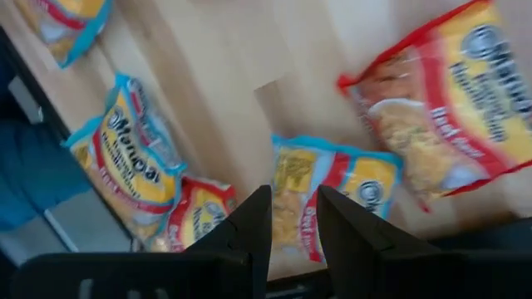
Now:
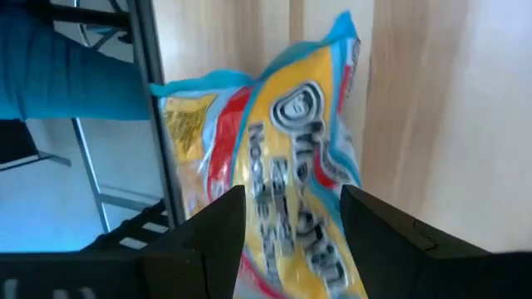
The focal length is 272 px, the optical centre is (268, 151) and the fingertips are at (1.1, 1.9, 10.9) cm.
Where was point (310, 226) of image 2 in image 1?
[142, 166]
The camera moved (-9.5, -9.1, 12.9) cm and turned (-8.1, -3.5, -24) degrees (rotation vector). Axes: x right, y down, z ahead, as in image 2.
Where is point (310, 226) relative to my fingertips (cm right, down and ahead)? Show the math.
Same point in image 1: (142, 166)
Lens distortion: small
Without the rotation = (142, 166) rotated by (8.1, 3.5, 24) degrees = (172, 80)
Disparity in y = 80 − 226 = -146 px
Pixels from centre = 80 − 151 = -71 px
Depth = (focal length × move down − pixels from centre × move ahead) / disparity = (272 × (-9.1) − (-71) × 12.9) / (-146) = (-2475.2 − (-915.9)) / (-146) = -1559.3 / (-146) = 10.7 cm
Right of the camera = (x − centre x) × depth / focal length = (310 − 268) × 10.7 / 272 = 1.7 cm
Down from the camera = (y − centre y) × depth / focal length = (226 − 151) × 10.7 / 272 = 3.0 cm
Offset = (right, down, depth) − fingertips = (1.7, 3.0, 10.7) − (1.1, 1.9, 10.9) = (0.6, 1.1, -0.2) cm
Between the fingers? yes
